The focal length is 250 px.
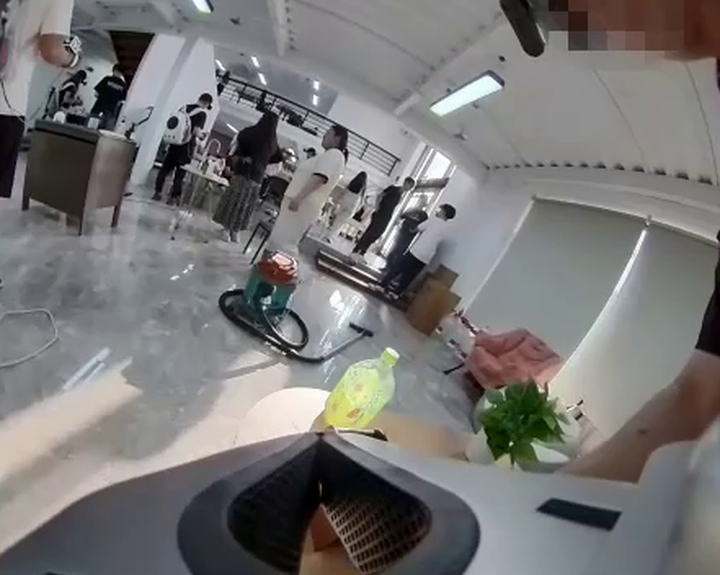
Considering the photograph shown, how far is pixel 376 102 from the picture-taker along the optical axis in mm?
3440

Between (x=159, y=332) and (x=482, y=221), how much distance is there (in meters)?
4.555

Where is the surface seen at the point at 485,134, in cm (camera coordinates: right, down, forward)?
(185.4, -220.1, 323.9)

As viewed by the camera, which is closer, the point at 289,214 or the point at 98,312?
the point at 98,312

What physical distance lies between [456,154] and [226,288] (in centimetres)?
419.5

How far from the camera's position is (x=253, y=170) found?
2493 millimetres

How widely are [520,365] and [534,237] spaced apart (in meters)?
1.875

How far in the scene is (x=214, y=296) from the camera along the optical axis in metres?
1.522

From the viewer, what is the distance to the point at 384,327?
288.2cm

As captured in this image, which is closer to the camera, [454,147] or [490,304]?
[490,304]

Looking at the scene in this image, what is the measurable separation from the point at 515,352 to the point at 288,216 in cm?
261.5

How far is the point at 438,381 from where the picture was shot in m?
2.315

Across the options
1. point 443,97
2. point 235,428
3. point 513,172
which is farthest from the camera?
point 513,172

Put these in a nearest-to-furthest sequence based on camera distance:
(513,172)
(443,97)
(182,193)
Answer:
1. (443,97)
2. (182,193)
3. (513,172)

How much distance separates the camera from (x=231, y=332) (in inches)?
50.55

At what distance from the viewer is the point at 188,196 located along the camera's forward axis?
322.5 centimetres

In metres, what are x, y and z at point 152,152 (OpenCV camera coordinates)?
(-3.268, -2.358, 2.991)

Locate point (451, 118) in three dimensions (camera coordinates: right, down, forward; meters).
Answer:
(1.392, -2.469, 3.299)

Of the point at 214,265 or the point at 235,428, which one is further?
the point at 214,265

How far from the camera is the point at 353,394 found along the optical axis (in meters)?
0.458

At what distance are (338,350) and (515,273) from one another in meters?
2.787

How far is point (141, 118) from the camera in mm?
2967

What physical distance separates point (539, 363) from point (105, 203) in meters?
4.122
